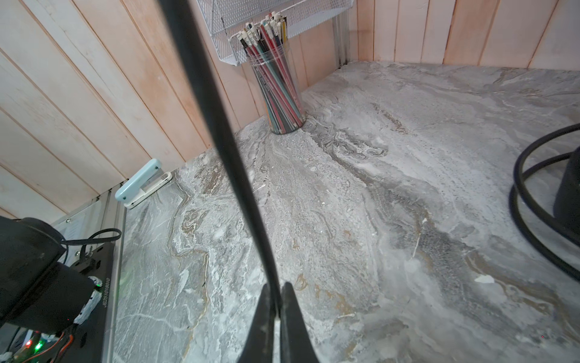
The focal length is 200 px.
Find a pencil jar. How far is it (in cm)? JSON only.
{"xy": [275, 73], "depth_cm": 36.8}
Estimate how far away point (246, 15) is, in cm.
47.6
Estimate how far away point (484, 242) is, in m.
0.19
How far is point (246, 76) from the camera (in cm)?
56.7
